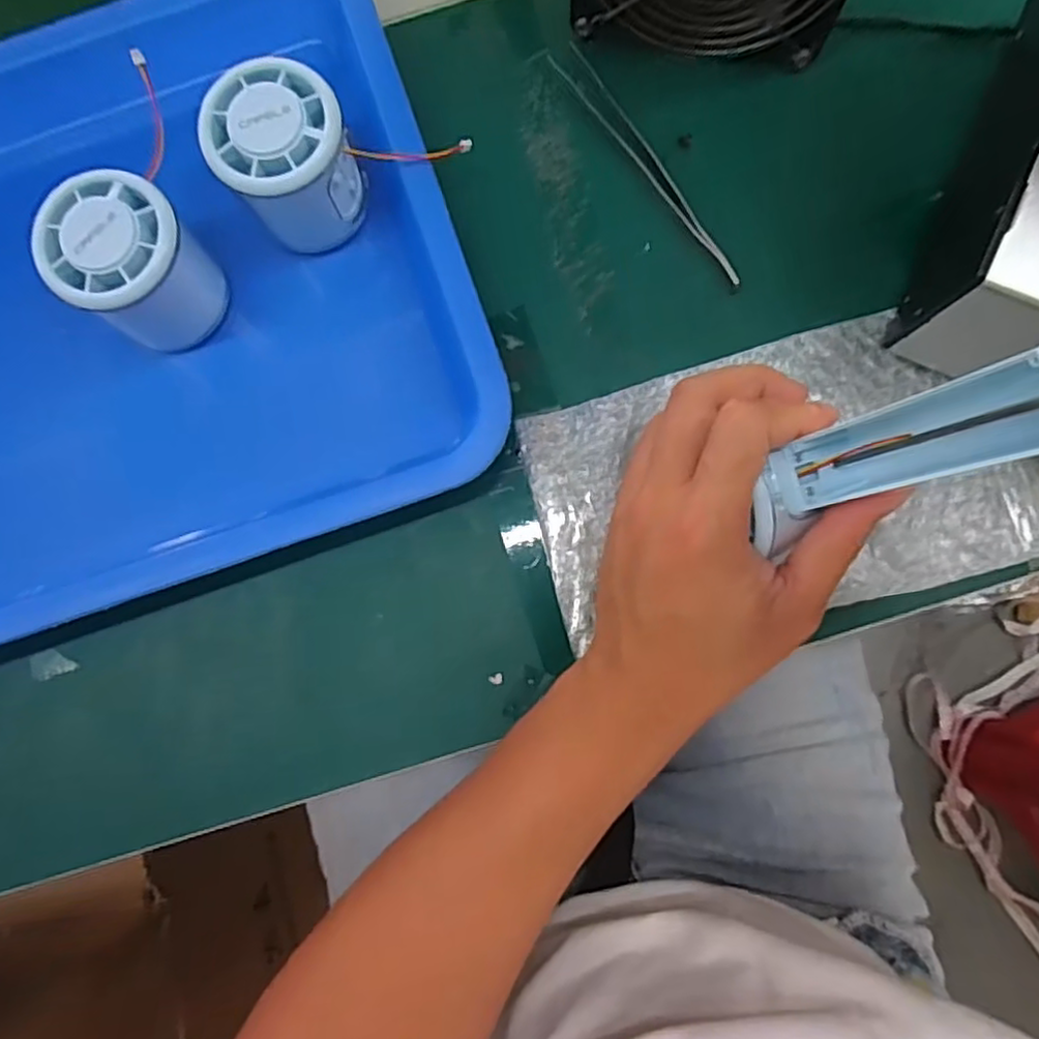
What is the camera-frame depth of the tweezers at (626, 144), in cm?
33.1
